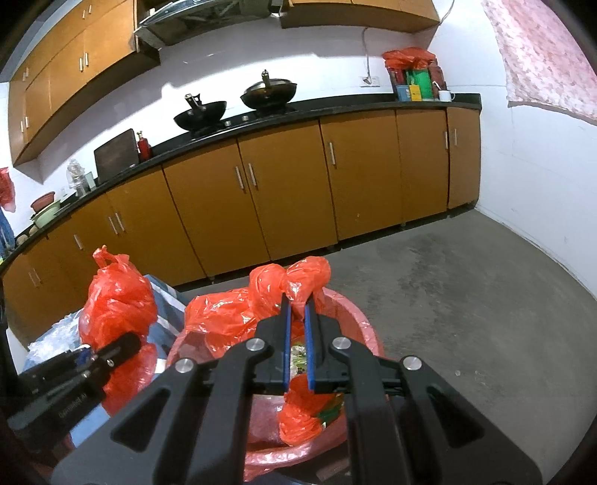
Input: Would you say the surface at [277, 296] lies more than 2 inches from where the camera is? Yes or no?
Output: yes
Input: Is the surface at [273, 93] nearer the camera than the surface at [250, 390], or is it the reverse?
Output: the surface at [250, 390]
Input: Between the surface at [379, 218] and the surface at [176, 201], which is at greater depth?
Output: the surface at [379, 218]
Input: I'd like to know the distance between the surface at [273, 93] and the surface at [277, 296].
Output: 45.8 inches
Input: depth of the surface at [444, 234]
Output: 46.3 inches
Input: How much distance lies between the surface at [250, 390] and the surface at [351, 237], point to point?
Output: 48.2 inches
